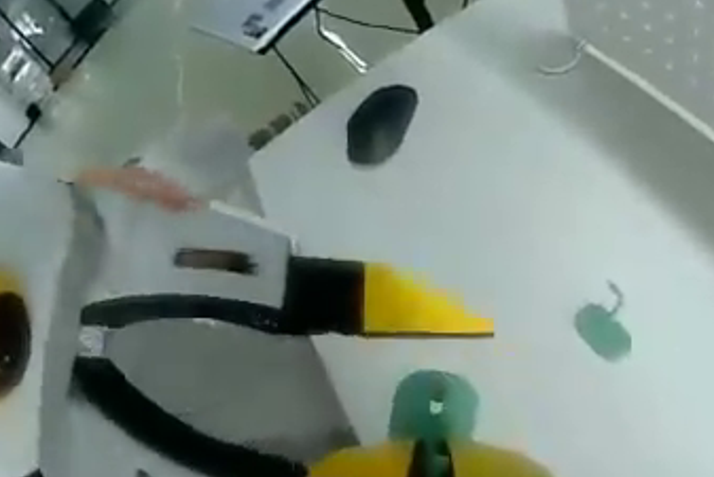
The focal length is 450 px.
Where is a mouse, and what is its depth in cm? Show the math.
Location: (380, 121)
Edges: (353, 111), (403, 135)
Apparent size = sqrt((403 - 353)**2 + (135 - 111)**2) = 55 px
Actual size ~ 5.9 cm
Depth = focal length * actual size / apparent size = 450 * 5.9 / 55 = 48.3 cm
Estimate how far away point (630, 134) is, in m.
0.362
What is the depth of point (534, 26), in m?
0.475
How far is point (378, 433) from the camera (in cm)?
31.2
